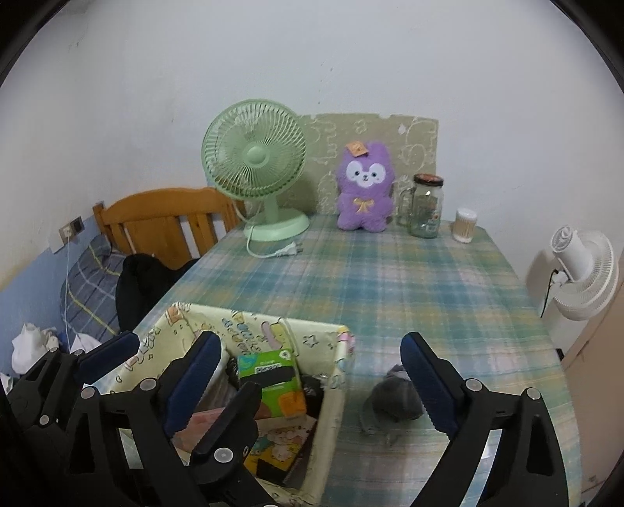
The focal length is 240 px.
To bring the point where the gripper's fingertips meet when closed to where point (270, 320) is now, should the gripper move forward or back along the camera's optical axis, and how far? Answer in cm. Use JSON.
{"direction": "forward", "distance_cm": 8.6}

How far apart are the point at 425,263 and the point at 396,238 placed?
112mm

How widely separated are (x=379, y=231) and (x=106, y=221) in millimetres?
1284

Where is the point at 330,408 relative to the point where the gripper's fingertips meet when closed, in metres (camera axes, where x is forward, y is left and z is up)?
(0.013, -0.013, -0.058)

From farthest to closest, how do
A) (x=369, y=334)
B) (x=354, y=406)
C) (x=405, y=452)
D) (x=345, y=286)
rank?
(x=345, y=286) → (x=369, y=334) → (x=354, y=406) → (x=405, y=452)

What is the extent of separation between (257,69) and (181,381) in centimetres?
70.1

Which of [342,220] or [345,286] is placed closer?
[345,286]

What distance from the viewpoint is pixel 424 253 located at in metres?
0.466

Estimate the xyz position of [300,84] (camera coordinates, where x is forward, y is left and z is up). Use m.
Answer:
(0.479, 0.024, 0.467)

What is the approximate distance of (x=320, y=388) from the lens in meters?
0.210

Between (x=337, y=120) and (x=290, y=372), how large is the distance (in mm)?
573

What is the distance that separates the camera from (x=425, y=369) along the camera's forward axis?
0.280 ft

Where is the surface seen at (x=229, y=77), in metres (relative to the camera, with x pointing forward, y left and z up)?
(0.488, 0.225, 0.535)

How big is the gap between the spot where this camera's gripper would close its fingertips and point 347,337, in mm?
72

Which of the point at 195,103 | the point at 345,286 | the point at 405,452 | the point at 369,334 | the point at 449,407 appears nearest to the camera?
the point at 449,407

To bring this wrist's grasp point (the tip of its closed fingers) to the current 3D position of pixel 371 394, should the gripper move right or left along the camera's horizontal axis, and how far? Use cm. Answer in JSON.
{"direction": "right", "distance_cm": 6.2}

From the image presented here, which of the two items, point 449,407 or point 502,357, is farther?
point 502,357

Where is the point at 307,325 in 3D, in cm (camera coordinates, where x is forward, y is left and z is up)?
(20.8, 0.2, -5.0)

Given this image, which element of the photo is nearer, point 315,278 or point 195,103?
point 315,278

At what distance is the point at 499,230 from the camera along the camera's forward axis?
1.808 ft

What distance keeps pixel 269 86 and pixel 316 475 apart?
72.6cm

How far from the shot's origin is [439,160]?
0.508m

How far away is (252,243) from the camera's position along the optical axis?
22.00 inches

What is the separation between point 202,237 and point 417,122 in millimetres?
770

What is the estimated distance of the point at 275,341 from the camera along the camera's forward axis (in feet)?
0.735

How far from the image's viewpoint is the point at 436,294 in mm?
360

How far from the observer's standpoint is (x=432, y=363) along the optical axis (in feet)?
0.274
